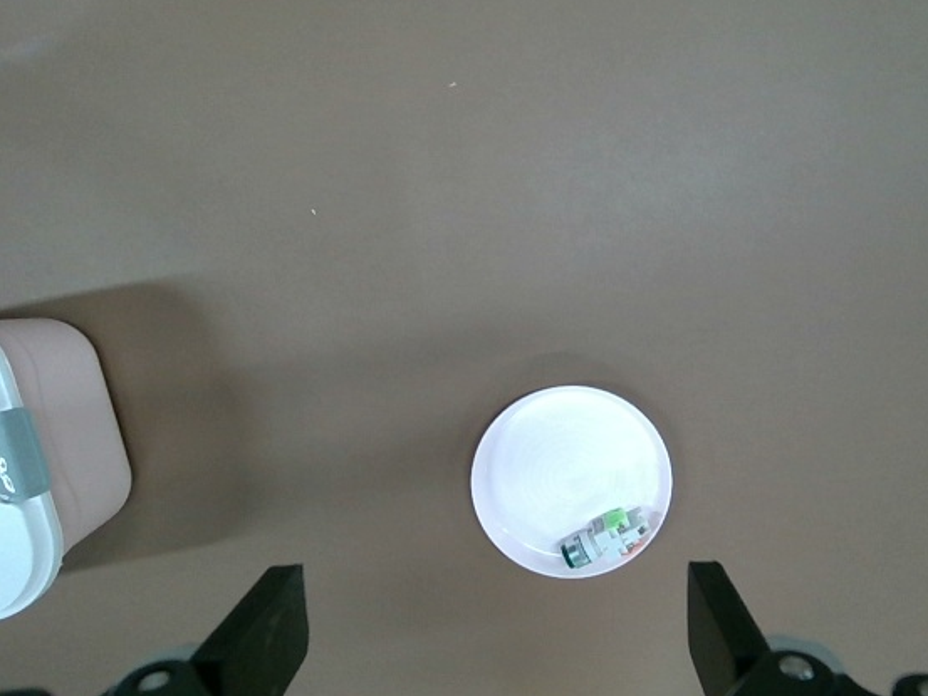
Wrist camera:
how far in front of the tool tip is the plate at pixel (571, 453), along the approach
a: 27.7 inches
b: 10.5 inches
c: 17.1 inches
c
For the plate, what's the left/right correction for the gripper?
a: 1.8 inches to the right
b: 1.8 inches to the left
a
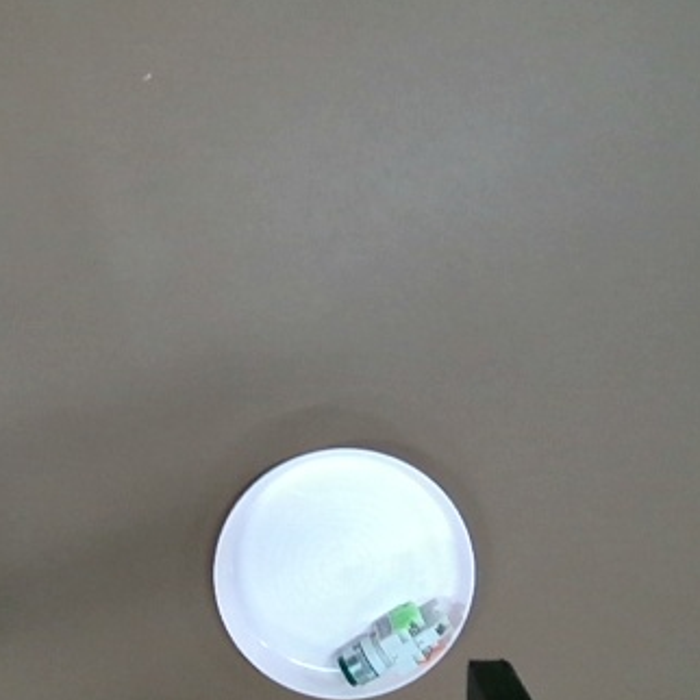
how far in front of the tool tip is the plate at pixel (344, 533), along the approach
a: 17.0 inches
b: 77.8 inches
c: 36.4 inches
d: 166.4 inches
a
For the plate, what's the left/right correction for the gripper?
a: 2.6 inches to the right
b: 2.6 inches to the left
a
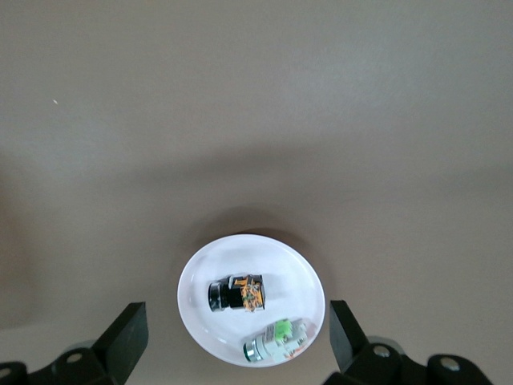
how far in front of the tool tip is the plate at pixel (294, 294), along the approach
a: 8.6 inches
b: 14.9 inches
a
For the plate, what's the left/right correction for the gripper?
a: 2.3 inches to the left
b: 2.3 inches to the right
b
